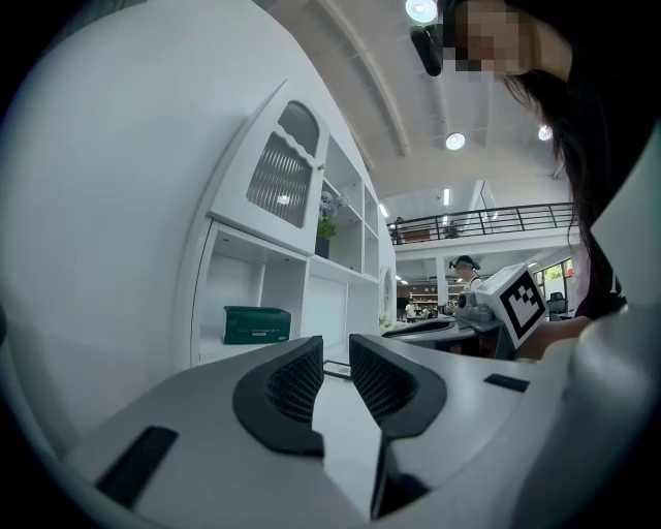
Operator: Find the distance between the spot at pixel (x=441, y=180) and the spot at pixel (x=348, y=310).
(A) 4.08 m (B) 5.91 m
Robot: B
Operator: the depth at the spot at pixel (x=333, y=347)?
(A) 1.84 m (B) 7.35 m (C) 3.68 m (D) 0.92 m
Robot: D
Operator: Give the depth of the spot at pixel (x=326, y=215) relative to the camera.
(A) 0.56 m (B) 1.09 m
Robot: A
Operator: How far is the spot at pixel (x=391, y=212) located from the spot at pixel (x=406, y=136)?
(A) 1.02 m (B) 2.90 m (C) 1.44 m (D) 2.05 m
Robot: B
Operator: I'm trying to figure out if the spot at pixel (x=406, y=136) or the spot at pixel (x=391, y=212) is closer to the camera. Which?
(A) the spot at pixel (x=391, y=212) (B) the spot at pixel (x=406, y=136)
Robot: B
